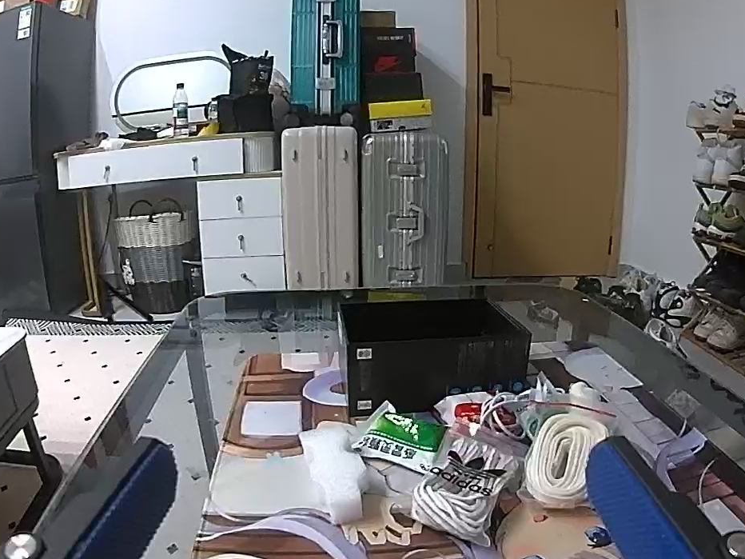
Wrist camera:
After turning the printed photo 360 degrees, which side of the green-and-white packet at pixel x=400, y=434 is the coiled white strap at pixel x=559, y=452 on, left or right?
Right.

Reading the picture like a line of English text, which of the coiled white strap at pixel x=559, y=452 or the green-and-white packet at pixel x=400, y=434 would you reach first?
The green-and-white packet.

